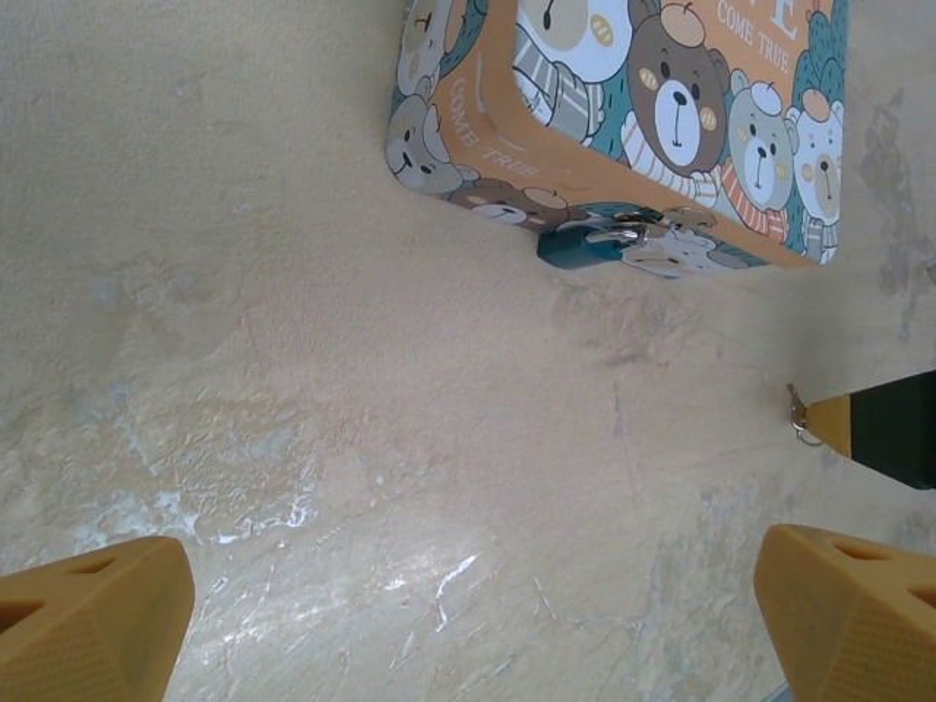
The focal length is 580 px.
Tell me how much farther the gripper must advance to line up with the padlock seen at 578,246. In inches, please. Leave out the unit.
5.9

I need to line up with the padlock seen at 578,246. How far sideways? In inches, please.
1.6 to the right

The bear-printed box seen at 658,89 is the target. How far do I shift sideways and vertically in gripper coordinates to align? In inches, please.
2.2 to the right; 2.6 up

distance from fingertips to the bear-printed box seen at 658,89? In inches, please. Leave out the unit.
5.8

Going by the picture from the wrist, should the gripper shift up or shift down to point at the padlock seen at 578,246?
up

